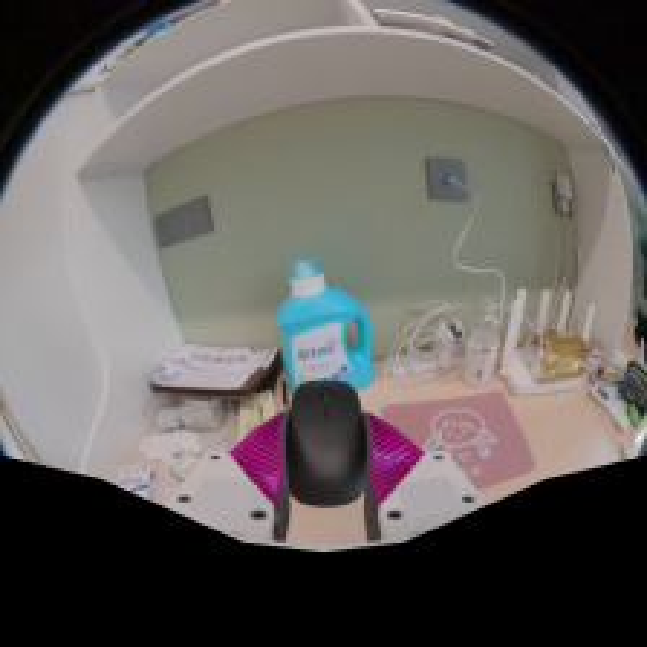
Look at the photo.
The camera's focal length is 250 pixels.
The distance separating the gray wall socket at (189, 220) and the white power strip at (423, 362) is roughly 62.5 cm.
